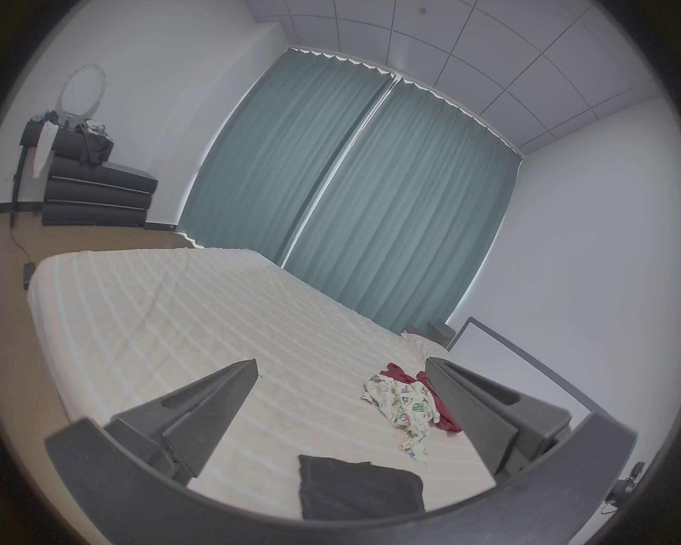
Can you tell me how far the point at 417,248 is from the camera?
1687 mm

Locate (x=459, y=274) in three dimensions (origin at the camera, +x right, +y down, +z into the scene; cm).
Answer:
(123.8, 1.7, 170.1)

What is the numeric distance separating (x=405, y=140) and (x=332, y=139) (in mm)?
736

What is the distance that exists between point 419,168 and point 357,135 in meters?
0.70

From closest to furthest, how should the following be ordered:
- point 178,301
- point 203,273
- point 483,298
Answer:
1. point 178,301
2. point 203,273
3. point 483,298

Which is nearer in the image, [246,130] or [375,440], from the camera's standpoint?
[375,440]

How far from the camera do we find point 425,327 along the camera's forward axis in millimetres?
1823

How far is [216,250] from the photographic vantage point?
1061 mm

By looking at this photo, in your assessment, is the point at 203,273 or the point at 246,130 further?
the point at 246,130

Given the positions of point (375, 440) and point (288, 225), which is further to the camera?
point (288, 225)

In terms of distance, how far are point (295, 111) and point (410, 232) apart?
179.9 cm

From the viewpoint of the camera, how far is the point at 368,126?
155.3cm

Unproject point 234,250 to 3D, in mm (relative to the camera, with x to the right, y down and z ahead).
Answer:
(-787, -169, 1264)

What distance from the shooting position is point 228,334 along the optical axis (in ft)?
1.75

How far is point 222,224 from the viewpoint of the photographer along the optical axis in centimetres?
180.2

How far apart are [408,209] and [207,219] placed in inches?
86.29

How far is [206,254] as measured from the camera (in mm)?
924

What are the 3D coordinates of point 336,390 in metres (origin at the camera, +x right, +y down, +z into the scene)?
(-0.010, 0.401, 0.561)

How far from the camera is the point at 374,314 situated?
71.07 inches

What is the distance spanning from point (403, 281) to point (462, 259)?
0.68 meters

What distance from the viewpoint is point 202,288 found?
2.141ft

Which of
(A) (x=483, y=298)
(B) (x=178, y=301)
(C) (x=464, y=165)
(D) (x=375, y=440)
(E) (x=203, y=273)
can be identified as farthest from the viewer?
(C) (x=464, y=165)

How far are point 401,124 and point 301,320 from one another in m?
2.06
